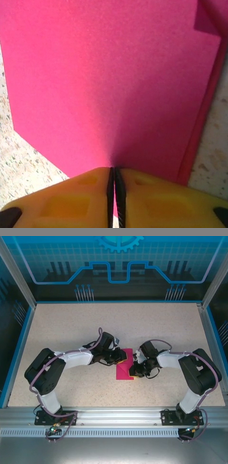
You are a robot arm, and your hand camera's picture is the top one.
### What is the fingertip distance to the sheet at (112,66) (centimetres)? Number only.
4.3

